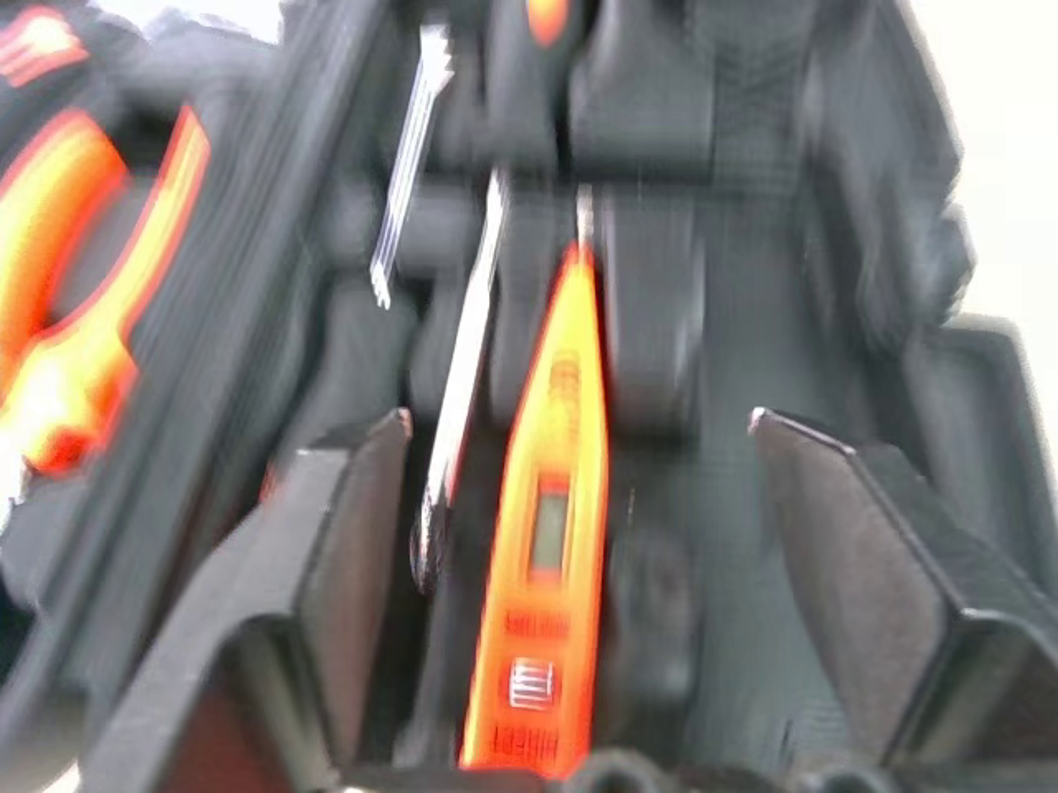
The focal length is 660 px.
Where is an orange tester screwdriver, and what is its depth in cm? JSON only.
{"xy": [534, 668], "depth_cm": 9.4}
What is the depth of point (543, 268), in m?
0.139
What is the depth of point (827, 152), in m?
0.149
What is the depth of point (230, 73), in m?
0.172
